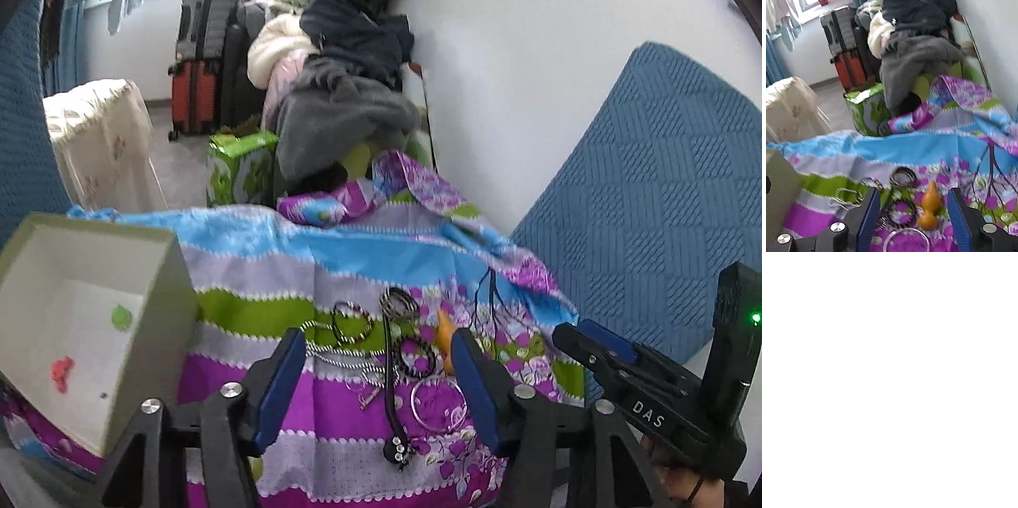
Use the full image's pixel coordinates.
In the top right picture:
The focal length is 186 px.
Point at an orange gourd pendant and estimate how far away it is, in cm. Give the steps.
Position in the image: (929, 209)
Endpoints: (920, 204), (941, 208)
Apparent size = √((941 − 920)² + (208 − 204)²) = 21 px
Actual size ≈ 3.2 cm
Depth = focal length × actual size ÷ apparent size = 186 × 3.2 ÷ 21 = 28.3 cm
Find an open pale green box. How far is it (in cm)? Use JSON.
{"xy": [778, 198], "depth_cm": 28.0}
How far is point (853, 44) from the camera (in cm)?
134.0
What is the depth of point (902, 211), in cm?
28.4
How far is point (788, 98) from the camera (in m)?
0.67
